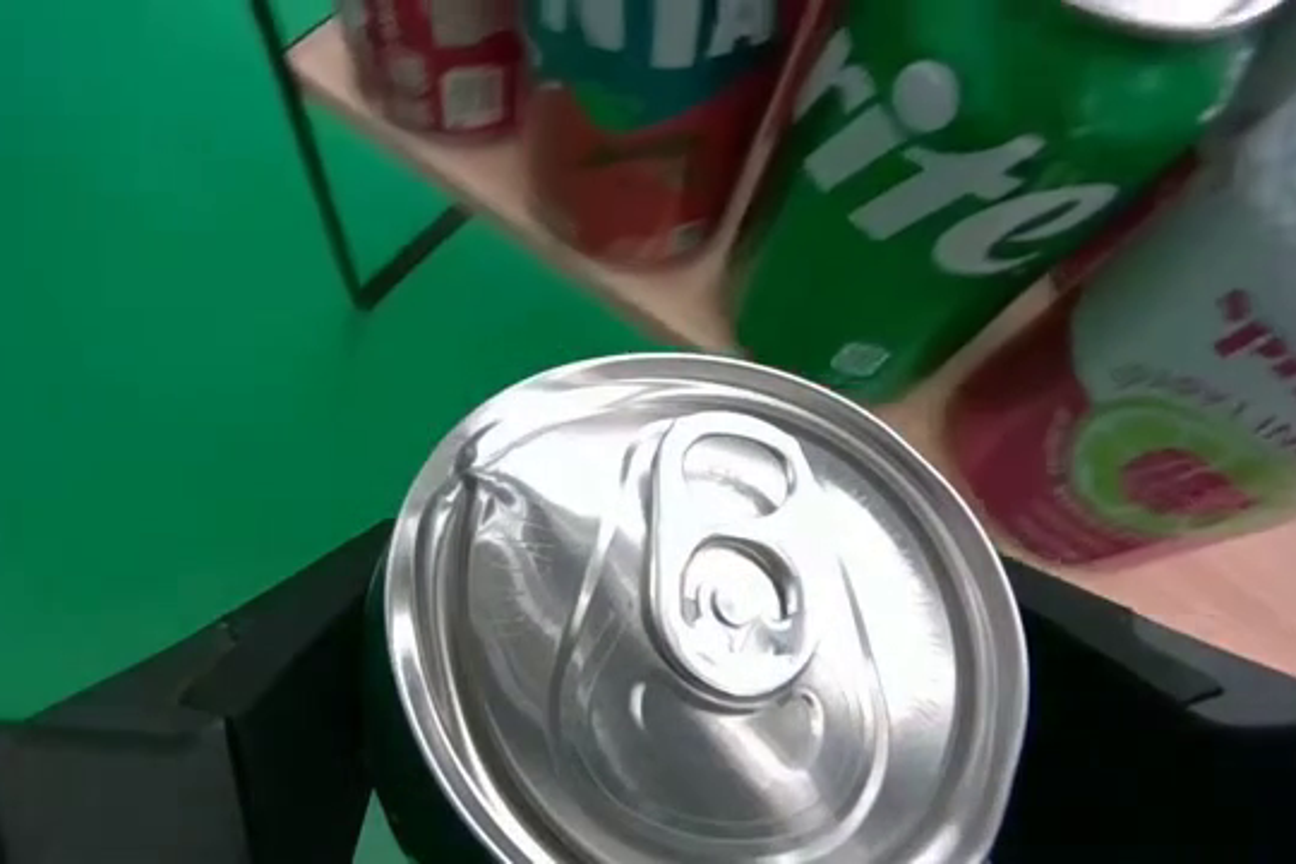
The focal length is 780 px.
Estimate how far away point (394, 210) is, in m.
0.403
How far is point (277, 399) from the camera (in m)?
0.357
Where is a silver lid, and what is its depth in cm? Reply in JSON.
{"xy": [704, 625], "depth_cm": 6.7}
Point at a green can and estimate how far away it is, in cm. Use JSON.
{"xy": [997, 111], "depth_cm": 11.7}
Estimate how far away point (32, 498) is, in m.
0.329
